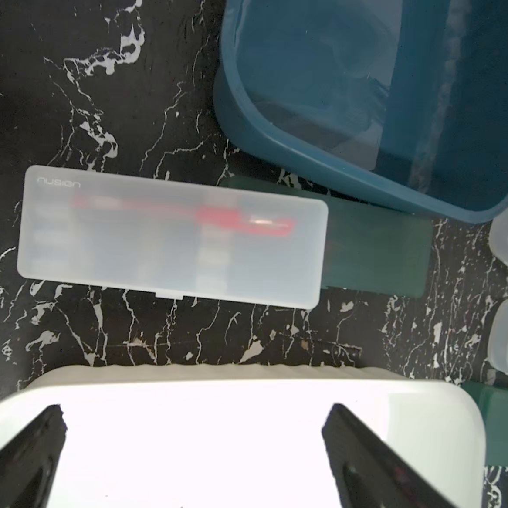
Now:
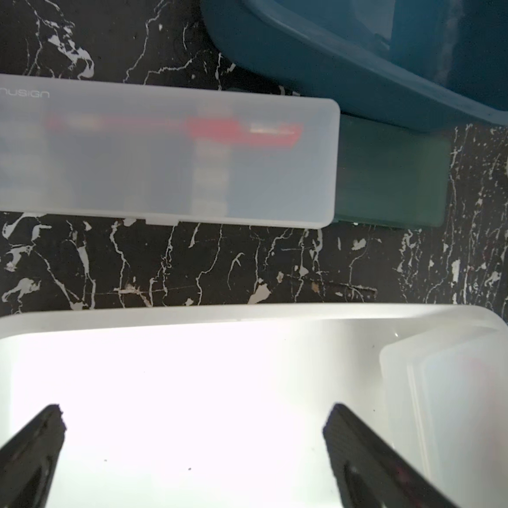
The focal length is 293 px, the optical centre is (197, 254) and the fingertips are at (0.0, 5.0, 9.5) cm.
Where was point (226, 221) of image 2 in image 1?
[225, 298]
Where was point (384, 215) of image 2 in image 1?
[369, 287]
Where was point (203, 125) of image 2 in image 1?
[209, 214]
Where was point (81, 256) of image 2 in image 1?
[96, 313]
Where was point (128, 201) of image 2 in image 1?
[141, 274]
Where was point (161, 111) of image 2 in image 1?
[174, 201]
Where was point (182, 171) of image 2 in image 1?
[189, 252]
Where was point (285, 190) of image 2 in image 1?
[277, 274]
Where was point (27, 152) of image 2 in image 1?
[58, 231]
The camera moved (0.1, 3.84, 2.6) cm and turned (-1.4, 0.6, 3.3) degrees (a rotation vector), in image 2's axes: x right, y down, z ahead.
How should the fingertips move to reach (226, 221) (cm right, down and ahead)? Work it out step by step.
In image 1: (225, 298)
Lens distortion: small, but non-square pixels can throw off triangulation
Depth by eye ≈ 16.7 cm
Right of the camera = (x - centre x) × depth / focal length = (226 - 197) × 16.7 / 293 = 1.7 cm
Down from the camera = (y - centre y) × depth / focal length = (221 - 254) × 16.7 / 293 = -1.9 cm
Offset = (right, down, depth) - fingertips = (1.7, -1.9, 16.7) - (0.0, 5.0, 9.5) = (1.7, -6.9, 7.2) cm
If I closed now, would that point be between the fingertips? no
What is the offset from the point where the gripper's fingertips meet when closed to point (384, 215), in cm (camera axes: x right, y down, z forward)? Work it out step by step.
In image 1: (369, 287)
Lens distortion: small, but non-square pixels can throw off triangulation
Depth by eye ≈ 22.0 cm
Right of the camera = (x - centre x) × depth / focal length = (384 - 197) × 22.0 / 293 = 14.0 cm
Down from the camera = (y - centre y) × depth / focal length = (215 - 254) × 22.0 / 293 = -2.9 cm
Offset = (right, down, depth) - fingertips = (14.0, -2.9, 22.0) - (0.0, 5.0, 9.5) = (14.0, -7.9, 12.5) cm
If I closed now, would that point be between the fingertips? no
